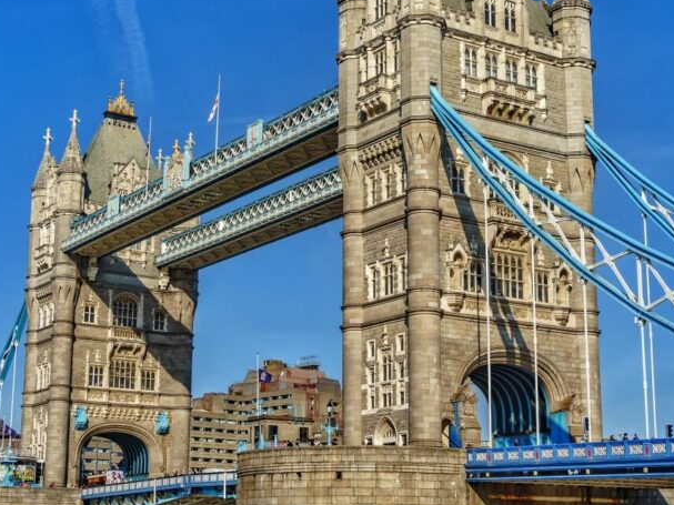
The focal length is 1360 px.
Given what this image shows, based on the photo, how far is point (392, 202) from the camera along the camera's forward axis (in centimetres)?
6016

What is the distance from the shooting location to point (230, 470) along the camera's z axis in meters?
67.6

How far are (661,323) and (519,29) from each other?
19267 mm

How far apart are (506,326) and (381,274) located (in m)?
6.01

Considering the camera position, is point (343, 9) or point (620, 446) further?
point (343, 9)

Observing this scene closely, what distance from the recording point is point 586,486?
182 feet

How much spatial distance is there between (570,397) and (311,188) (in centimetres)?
1840

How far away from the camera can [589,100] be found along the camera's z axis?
63.4m

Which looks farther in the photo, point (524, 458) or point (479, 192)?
point (479, 192)

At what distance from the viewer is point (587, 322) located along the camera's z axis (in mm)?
60880

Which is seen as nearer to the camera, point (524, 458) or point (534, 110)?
point (524, 458)

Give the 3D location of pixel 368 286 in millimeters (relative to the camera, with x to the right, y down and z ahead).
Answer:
(1401, 1548, 61110)

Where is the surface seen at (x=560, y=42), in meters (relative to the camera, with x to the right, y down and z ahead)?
(10.60, -9.97, 64.30)

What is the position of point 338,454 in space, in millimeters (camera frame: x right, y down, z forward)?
(44, 7735, 52023)

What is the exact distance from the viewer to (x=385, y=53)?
2409 inches

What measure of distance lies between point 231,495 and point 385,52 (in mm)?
22341

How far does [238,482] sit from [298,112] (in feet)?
70.1

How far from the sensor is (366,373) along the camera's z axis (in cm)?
6018

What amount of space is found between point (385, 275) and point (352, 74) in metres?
9.72

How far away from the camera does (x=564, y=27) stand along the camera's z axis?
6436cm

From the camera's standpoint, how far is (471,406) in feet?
189
